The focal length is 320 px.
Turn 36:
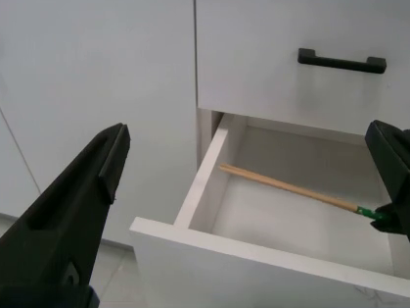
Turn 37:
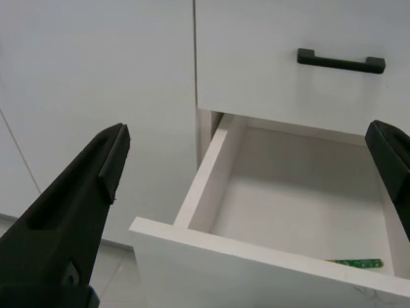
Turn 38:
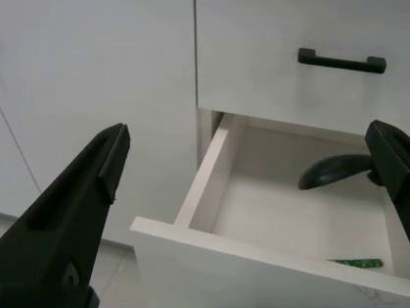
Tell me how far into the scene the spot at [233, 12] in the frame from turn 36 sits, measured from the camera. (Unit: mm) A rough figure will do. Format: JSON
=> {"answer_mm": 386}
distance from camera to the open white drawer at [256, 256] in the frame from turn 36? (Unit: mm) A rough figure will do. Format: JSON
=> {"answer_mm": 306}
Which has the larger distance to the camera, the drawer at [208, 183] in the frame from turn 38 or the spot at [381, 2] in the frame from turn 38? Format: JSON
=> {"answer": "drawer at [208, 183] in the frame from turn 38"}
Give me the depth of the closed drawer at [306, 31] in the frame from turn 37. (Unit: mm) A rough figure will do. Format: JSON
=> {"answer_mm": 376}
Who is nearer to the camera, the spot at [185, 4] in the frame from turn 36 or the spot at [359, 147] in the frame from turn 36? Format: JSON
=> {"answer": "spot at [185, 4] in the frame from turn 36"}
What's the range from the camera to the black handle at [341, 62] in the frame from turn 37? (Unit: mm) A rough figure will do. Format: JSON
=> {"answer_mm": 366}
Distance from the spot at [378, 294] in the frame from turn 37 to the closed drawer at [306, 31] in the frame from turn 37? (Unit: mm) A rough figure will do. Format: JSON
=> {"answer_mm": 292}
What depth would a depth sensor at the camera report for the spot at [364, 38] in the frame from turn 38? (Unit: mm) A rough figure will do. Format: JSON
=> {"answer_mm": 363}
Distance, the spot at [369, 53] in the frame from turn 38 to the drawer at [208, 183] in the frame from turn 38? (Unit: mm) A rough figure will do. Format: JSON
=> {"answer_mm": 257}
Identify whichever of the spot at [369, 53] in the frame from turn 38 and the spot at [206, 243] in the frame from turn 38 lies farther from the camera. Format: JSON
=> {"answer": "spot at [369, 53] in the frame from turn 38"}
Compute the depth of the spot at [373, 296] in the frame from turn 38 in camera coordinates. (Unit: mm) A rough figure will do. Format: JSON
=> {"answer_mm": 289}
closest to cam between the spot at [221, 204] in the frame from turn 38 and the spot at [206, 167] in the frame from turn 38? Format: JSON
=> {"answer": "spot at [206, 167] in the frame from turn 38"}
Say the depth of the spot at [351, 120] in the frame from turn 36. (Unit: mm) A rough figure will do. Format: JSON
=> {"answer_mm": 427}
